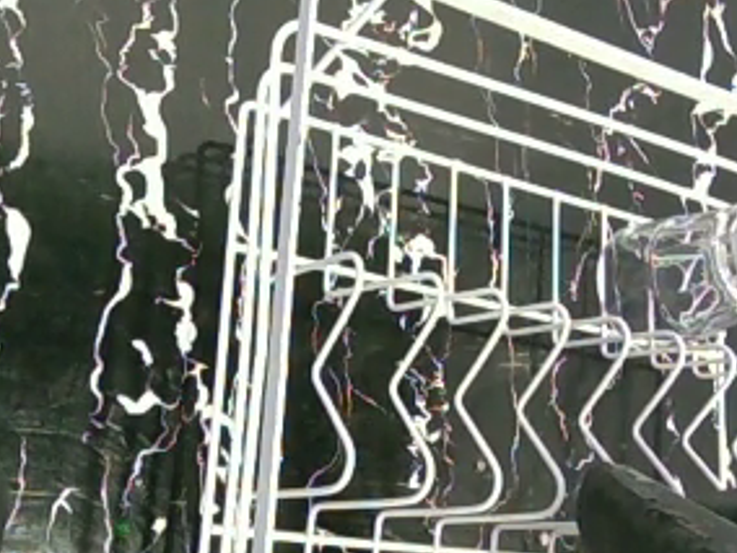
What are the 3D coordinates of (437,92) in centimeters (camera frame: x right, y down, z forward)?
(3.2, -8.7, 49.5)

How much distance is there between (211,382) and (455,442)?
0.120 meters

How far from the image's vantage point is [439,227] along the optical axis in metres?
0.479

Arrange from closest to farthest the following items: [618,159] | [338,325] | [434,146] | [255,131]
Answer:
[255,131], [338,325], [434,146], [618,159]

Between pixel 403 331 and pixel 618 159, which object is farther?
pixel 618 159

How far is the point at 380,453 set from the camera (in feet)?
1.433

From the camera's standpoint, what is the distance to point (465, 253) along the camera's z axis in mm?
483

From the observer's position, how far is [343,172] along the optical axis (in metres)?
0.458

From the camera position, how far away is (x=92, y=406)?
0.378 m

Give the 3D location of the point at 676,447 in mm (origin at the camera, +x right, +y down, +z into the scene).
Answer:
(158, 89, 525)

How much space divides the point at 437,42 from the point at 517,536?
23.8 cm

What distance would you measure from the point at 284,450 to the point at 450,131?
178 mm

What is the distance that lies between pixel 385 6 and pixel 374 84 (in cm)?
4.1

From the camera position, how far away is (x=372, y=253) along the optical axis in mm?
458

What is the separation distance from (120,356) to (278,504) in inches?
3.48

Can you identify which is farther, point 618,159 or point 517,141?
point 618,159

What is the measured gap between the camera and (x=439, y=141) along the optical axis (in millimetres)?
490

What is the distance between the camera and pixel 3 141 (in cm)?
38.4

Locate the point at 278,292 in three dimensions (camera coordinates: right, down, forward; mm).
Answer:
(-27, 5, 304)

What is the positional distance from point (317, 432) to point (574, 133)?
218 mm

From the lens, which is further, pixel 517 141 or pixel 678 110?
pixel 678 110

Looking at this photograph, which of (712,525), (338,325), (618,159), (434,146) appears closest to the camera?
(712,525)

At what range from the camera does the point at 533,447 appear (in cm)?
47.9
